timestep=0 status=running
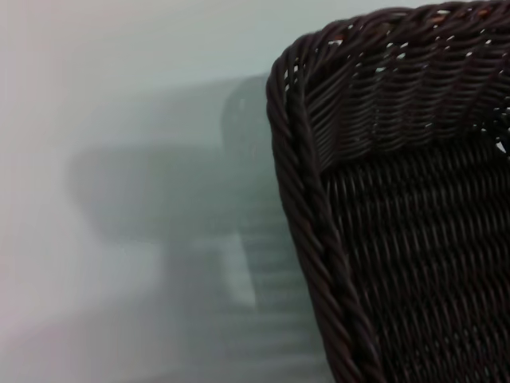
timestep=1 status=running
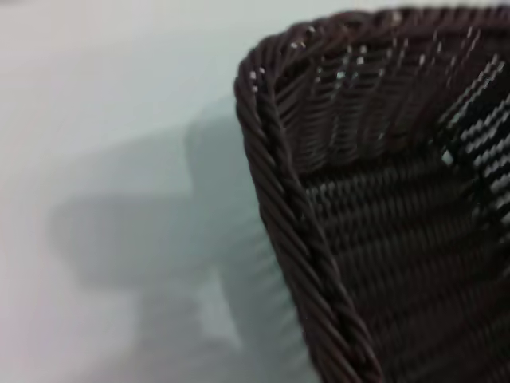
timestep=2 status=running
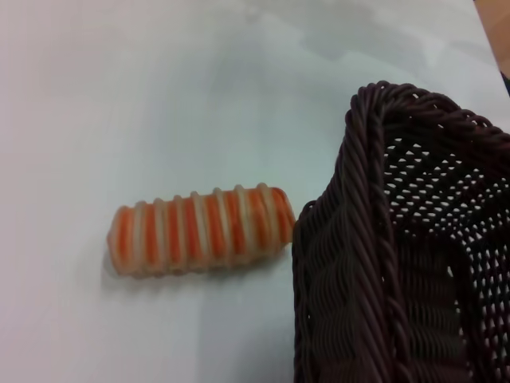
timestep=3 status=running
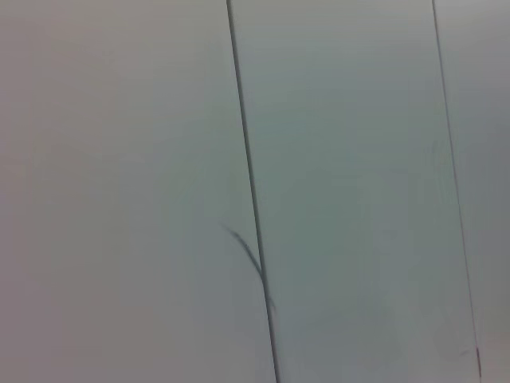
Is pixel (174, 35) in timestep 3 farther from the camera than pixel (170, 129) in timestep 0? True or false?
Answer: true
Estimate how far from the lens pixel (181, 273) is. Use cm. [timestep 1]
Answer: 29.5
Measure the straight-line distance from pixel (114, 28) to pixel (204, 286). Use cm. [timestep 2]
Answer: 25.5
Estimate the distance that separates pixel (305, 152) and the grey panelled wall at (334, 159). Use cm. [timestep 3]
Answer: 4.4
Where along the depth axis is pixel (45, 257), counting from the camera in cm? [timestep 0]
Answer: 26.8
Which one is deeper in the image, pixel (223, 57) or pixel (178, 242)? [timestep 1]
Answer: pixel (223, 57)
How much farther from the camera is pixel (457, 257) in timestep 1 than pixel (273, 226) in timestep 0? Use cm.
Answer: 5.1
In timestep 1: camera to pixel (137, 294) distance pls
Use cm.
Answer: 28.6
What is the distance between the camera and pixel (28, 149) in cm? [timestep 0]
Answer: 28.6
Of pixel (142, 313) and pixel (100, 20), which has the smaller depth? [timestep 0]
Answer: pixel (142, 313)
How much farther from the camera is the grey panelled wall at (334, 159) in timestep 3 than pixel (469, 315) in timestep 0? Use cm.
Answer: 26.2
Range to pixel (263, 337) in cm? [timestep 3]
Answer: 48.1
